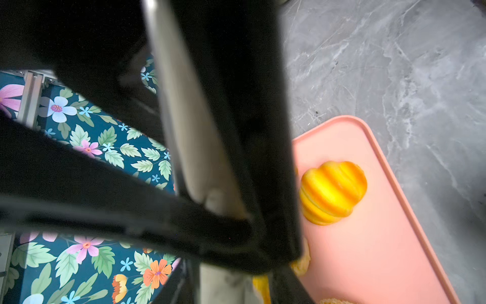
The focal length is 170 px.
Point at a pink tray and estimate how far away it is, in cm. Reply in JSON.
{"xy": [375, 263], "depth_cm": 20.0}
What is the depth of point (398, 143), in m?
0.195
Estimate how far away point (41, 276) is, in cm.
39.3
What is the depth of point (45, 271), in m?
0.399
